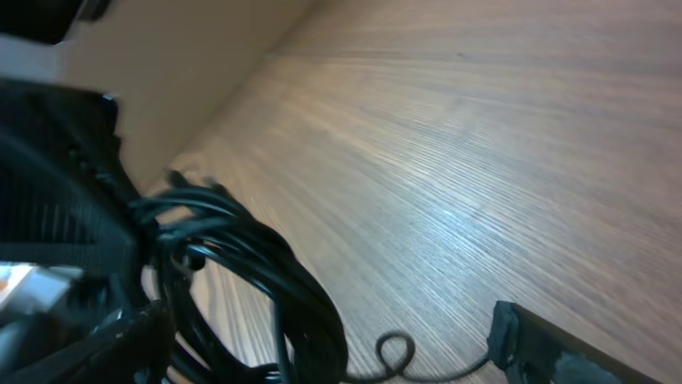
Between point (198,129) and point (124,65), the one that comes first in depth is point (124,65).
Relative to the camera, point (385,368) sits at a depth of 23.9 cm.
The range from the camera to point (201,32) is 74.8 cm.
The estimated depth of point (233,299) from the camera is 38.5 cm.
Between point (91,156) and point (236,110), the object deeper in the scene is point (236,110).
